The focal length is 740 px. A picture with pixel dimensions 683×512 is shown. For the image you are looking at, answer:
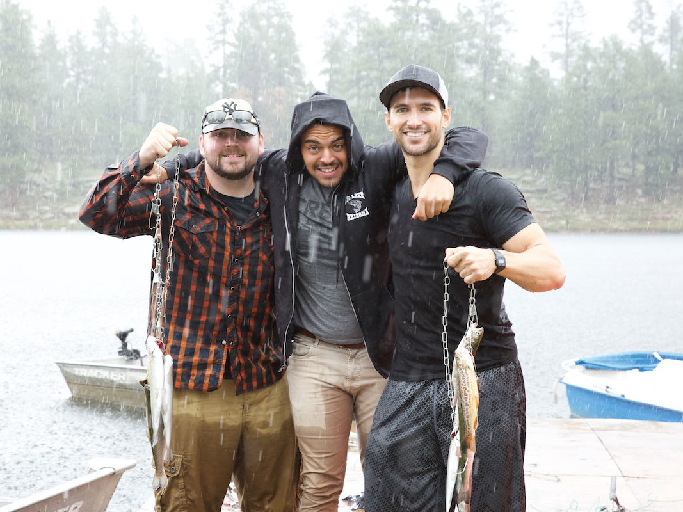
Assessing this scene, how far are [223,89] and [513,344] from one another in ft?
183

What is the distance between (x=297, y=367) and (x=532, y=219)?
4.61ft

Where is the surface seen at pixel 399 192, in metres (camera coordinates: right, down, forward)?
(0.26, -0.29, 3.29)

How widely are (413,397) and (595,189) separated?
53049 mm

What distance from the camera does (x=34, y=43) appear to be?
190 ft

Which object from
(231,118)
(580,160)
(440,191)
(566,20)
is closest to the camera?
(440,191)

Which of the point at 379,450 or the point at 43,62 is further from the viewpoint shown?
the point at 43,62

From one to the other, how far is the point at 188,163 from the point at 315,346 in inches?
45.8

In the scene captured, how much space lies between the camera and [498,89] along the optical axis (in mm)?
57391

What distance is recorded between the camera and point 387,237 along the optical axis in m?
3.48

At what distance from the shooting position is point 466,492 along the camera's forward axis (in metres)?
2.67

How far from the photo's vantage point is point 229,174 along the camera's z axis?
349 centimetres

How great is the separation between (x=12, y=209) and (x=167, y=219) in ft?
170

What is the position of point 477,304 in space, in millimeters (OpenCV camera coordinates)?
(557, 198, 3016)

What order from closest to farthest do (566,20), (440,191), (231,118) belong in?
(440,191) < (231,118) < (566,20)

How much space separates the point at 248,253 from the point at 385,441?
112cm

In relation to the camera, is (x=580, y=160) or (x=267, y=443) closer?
(x=267, y=443)

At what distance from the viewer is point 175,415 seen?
3.54m

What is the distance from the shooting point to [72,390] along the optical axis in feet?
42.5

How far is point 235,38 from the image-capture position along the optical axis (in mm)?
56271

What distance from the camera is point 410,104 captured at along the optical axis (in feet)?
10.4

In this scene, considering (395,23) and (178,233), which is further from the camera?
(395,23)

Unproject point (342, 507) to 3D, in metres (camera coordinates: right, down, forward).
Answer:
(0.01, 1.70, 4.95)
